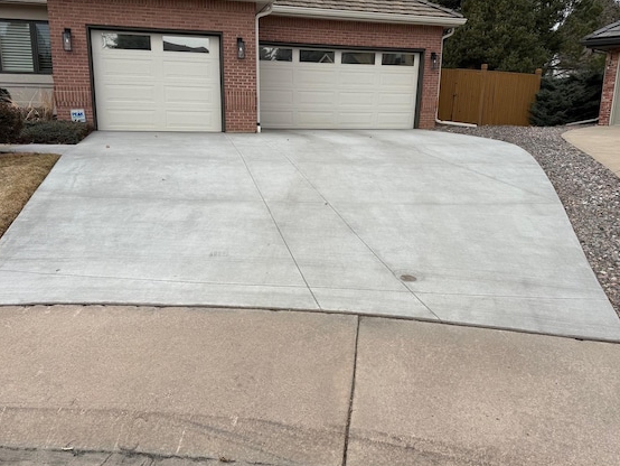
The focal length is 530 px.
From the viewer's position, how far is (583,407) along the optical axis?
362cm

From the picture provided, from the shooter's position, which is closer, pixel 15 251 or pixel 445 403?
pixel 445 403

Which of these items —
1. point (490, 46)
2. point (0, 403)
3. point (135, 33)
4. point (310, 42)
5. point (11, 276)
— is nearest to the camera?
point (0, 403)

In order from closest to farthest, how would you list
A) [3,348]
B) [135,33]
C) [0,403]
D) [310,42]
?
[0,403]
[3,348]
[135,33]
[310,42]

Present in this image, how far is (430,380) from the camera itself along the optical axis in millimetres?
3869

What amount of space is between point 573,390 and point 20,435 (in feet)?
12.1

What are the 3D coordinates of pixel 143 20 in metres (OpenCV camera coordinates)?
(-3.81, -4.85, 12.13)

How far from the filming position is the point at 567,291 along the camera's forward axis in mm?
5516

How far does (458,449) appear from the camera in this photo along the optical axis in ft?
10.5

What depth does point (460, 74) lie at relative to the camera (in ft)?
61.8

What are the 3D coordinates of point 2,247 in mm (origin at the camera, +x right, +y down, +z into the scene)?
(-3454, 157, 5972)

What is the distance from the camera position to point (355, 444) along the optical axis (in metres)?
3.23

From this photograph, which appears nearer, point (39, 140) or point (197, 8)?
point (39, 140)

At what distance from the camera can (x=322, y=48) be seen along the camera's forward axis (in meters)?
15.2

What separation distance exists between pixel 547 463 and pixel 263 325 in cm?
236

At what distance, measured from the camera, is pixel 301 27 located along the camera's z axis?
14.8 meters

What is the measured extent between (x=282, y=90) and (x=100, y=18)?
520cm

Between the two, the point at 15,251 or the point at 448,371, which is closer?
the point at 448,371

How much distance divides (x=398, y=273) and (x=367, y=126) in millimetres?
10993

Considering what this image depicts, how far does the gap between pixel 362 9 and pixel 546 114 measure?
8.19 meters

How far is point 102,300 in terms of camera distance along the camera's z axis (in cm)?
495

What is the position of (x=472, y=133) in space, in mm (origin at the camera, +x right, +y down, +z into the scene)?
(4629, -2816, 15157)

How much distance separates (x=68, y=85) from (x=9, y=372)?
388 inches
